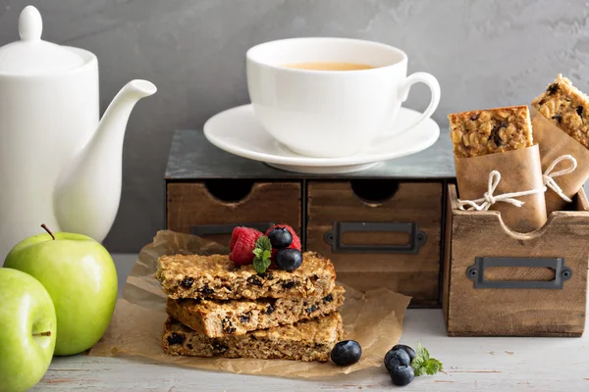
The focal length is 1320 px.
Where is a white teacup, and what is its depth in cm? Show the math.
Position in the image: (331, 93)
Endpoints: (248, 89), (439, 97)
Size in pixels = sqrt((439 - 248)^2 + (97 - 89)^2) = 191 px
Physical size ≈ 12.0 cm
Depth = focal length * physical size / size in pixels = 1320 * 12.0 / 191 = 82.9 cm
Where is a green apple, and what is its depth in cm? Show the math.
Position in the image: (71, 284)
Endpoints: (43, 225), (98, 339)
Size in pixels = sqrt((98 - 43)^2 + (339 - 225)^2) = 127 px
Physical size ≈ 7.5 cm
Depth = focal length * physical size / size in pixels = 1320 * 7.5 / 127 = 78.0 cm
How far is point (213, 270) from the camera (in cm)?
79.6
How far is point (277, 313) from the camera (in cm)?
79.5
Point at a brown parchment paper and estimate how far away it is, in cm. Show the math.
Position in the image: (151, 316)
Endpoints: (116, 310), (399, 336)
Size in pixels = sqrt((399 - 116)^2 + (336 - 310)^2) = 284 px
Physical size ≈ 18.0 cm
Depth = focal length * physical size / size in pixels = 1320 * 18.0 / 284 = 83.7 cm
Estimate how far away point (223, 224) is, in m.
0.855
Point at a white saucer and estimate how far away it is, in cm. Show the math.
Position in the image: (279, 156)
Endpoints: (204, 134), (434, 142)
Size in pixels = sqrt((434 - 204)^2 + (142 - 134)^2) = 230 px
Physical size ≈ 15.0 cm
Depth = focal length * physical size / size in pixels = 1320 * 15.0 / 230 = 86.1 cm
